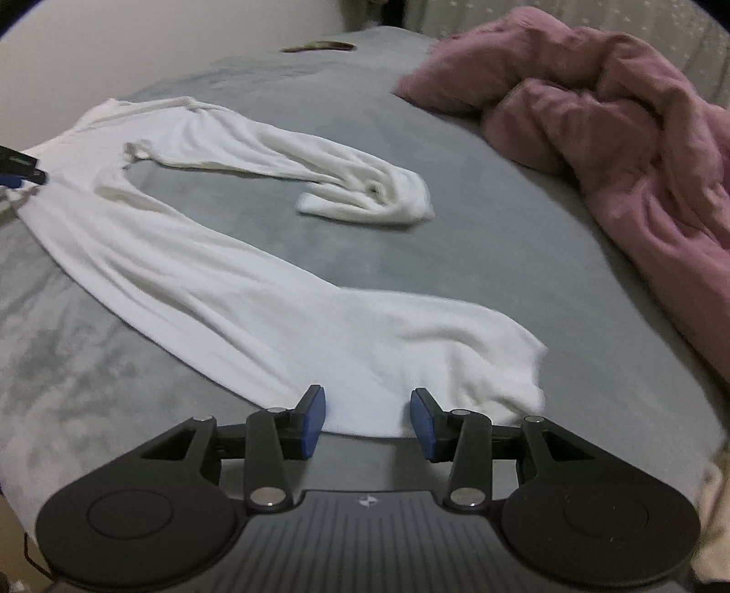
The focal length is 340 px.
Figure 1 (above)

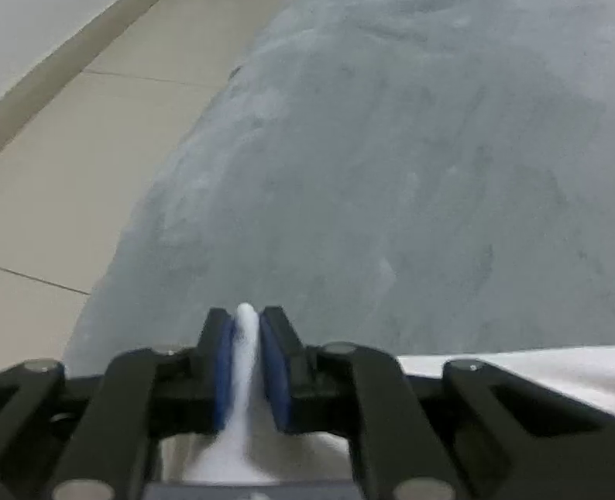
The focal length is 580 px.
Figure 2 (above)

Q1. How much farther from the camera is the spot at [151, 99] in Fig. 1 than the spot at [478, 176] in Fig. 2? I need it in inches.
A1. 4.8 inches.

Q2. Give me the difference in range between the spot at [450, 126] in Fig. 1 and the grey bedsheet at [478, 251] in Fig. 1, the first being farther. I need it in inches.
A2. 6.4 inches.

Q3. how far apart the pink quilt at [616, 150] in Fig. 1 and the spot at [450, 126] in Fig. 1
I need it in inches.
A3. 9.2 inches.

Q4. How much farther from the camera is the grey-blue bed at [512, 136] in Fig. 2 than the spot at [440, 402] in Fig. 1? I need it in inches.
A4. 6.4 inches.

